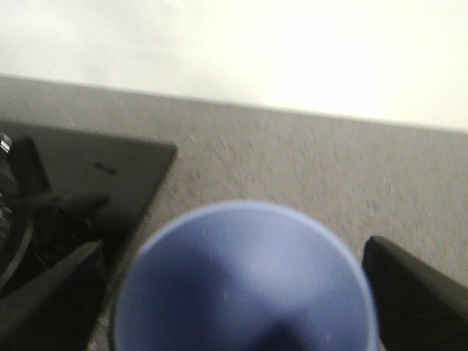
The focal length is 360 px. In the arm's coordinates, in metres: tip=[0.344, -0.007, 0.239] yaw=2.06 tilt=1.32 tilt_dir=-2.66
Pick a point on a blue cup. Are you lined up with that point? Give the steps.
Blue cup: at (241, 276)
Where the gripper would land, going straight down: (238, 299)
Offset right in the picture: about 0.001 m
Offset up in the picture: about 0.005 m
Picture right, in the arm's axes = (cos(yaw), sin(yaw)) = (cos(2.06), sin(2.06)) = (-0.470, 0.883)
Picture up, in the arm's axes = (-sin(yaw), cos(yaw)) = (-0.883, -0.470)
Move = offset right * picture right + offset up * picture up = 0.001 * (-0.470, 0.883) + 0.005 * (-0.883, -0.470) = (-0.005, -0.001) m
Goal = tip + move = (0.344, -0.007) + (-0.005, -0.001) = (0.339, -0.008) m
Distance to move = sqrt((-0.005)^2 + (-0.001)^2) = 0.005 m
Lined up (within 0.02 m)? 0.005 < 0.02, so yes
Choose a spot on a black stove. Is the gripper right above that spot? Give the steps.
Black stove: at (77, 189)
Where the gripper would land, going straight down: (238, 299)
Offset right in the picture: about -0.127 m
Offset up in the picture: about 0.154 m
Picture right, in the arm's axes = (cos(yaw), sin(yaw)) = (cos(2.06), sin(2.06)) = (-0.470, 0.883)
Picture up, in the arm's axes = (-sin(yaw), cos(yaw)) = (-0.883, -0.470)
Move = offset right * picture right + offset up * picture up = -0.127 * (-0.470, 0.883) + 0.154 * (-0.883, -0.470) = (-0.076, -0.185) m
Goal = tip + move = (0.344, -0.007) + (-0.076, -0.185) = (0.268, -0.192) m
Distance to move = sqrt((-0.076)^2 + (-0.185)^2) = 0.200 m
Lined up (within 0.02 m)? 0.200 >= 0.02, so no
